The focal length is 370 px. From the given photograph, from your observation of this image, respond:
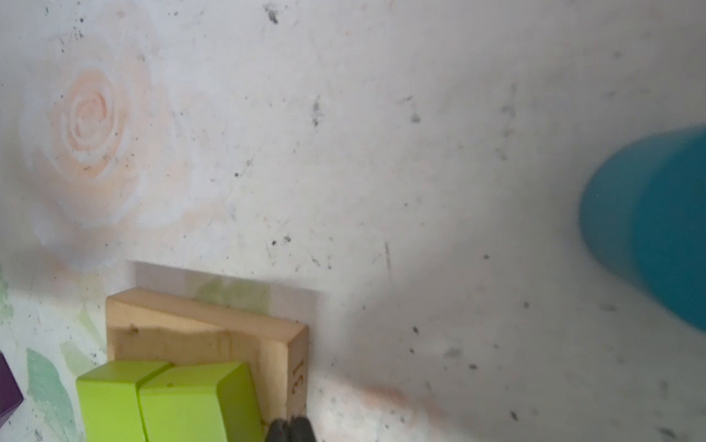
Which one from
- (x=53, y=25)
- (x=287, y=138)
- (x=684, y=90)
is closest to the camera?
(x=684, y=90)

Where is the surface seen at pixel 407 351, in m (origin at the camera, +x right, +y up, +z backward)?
(0.014, -0.033, -0.104)

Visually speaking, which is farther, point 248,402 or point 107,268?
point 107,268

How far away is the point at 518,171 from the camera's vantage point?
0.09 metres

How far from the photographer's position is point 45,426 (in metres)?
0.16

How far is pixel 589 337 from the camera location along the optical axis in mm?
93

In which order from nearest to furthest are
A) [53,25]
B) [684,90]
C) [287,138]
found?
1. [684,90]
2. [287,138]
3. [53,25]

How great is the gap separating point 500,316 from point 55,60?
0.599 feet

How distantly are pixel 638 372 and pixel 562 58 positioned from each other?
0.212ft

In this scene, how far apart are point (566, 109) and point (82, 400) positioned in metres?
0.15

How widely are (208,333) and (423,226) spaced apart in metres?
0.07

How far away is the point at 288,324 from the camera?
11.0cm

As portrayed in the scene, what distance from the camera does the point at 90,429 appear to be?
105 millimetres

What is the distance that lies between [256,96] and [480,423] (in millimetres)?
104

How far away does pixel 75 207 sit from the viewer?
0.456ft

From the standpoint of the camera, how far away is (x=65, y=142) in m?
0.14

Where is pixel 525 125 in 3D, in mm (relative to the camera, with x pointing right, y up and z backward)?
(37, 20, -92)

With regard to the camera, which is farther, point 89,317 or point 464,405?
point 89,317

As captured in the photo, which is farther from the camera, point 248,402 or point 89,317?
point 89,317

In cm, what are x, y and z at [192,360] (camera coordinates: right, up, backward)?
(-5.1, -4.1, -10.8)

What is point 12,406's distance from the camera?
0.529 ft

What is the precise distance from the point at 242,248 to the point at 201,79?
0.176ft

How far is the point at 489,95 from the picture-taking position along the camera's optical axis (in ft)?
0.31
